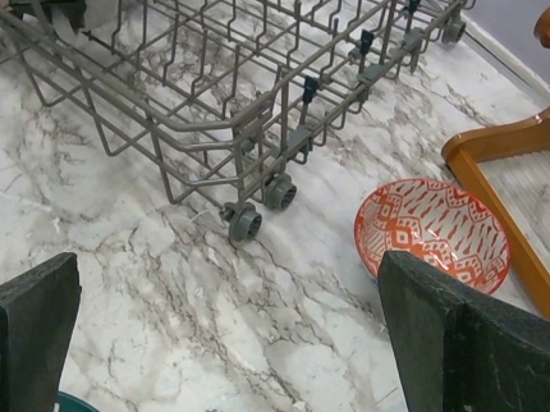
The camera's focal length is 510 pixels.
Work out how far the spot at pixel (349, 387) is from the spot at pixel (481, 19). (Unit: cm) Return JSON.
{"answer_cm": 51.4}
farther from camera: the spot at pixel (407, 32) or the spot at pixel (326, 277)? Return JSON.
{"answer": "spot at pixel (407, 32)"}
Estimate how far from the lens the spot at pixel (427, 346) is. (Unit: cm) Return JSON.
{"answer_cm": 11.3}
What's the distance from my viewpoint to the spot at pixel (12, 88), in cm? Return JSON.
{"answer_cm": 57.8}
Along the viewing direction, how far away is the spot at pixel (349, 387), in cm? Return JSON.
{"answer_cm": 38.0}
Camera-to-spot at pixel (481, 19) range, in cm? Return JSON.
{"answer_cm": 65.8}
